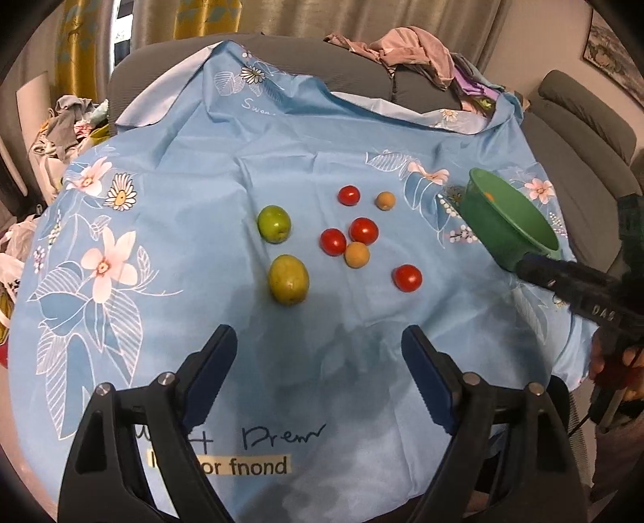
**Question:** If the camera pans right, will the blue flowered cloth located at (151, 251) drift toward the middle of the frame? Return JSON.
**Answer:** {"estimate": "no"}

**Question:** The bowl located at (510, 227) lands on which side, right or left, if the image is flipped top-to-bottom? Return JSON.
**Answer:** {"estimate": "right"}

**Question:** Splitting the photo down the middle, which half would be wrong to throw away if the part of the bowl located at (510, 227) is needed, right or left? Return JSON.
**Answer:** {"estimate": "right"}

